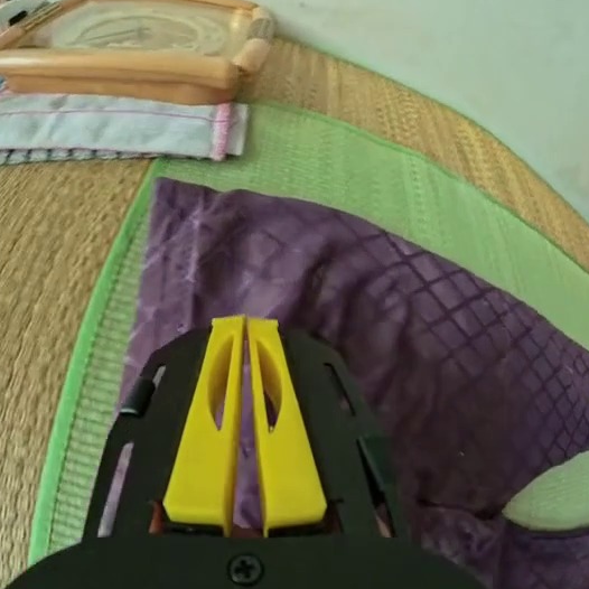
depth to the surface at column 389, row 149 = 563 mm
sensor-to-surface at column 254, row 159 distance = 426 mm
camera range to the surface at column 87, row 329 = 254 mm
camera proximity the surface at column 175, row 127 vs the surface at column 71, row 475 = the surface at column 71, row 475
the surface at column 389, row 149 distance from the surface at column 83, row 432 = 640 mm
